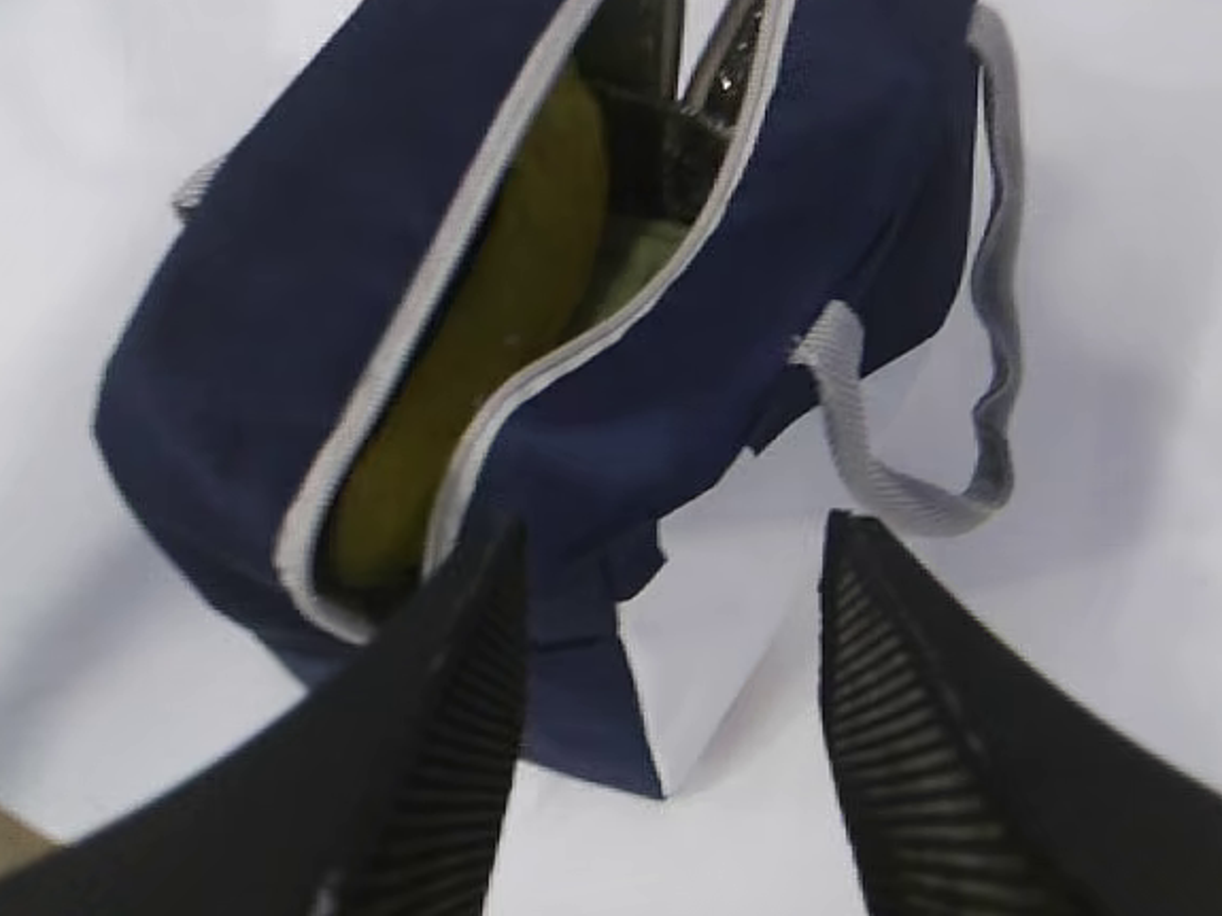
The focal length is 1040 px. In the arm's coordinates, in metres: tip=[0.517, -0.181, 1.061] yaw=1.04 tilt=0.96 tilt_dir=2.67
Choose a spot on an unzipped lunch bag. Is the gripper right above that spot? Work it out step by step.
Unzipped lunch bag: at (634, 343)
Spot straight below the gripper: (723, 840)
Gap right in the picture ≈ -0.013 m
Gap up in the picture ≈ 0.091 m
Picture right, in the arm's axes = (cos(yaw), sin(yaw)) = (cos(1.04), sin(1.04)) = (0.506, 0.862)
Picture up, in the arm's axes = (-sin(yaw), cos(yaw)) = (-0.862, 0.506)
Move = gap right · picture right + gap up · picture up = -0.013 · (0.506, 0.862) + 0.091 · (-0.862, 0.506) = (-0.085, 0.035) m
New position = tip + move = (0.517, -0.181) + (-0.085, 0.035) = (0.432, -0.146) m
Distance to move = √((-0.085)² + 0.035²) = 0.092 m
Lined up (within 0.02 m)? 0.092 ≥ 0.02, so no
